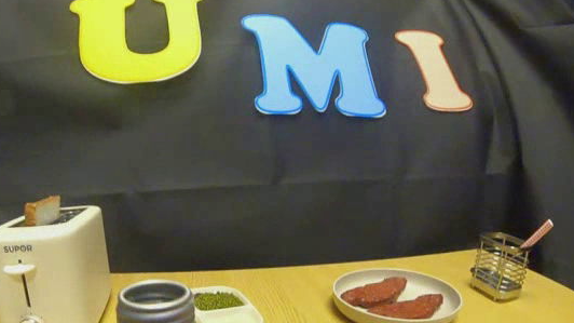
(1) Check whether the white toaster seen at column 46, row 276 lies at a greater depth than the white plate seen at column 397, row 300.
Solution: No
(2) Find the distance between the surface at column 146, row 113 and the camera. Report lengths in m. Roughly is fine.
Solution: 0.68 metres
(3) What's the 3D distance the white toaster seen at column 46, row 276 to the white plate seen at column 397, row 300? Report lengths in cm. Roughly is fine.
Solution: 46 centimetres
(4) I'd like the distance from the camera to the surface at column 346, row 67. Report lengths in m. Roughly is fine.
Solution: 0.85 metres
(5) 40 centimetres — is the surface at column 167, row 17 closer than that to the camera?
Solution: No
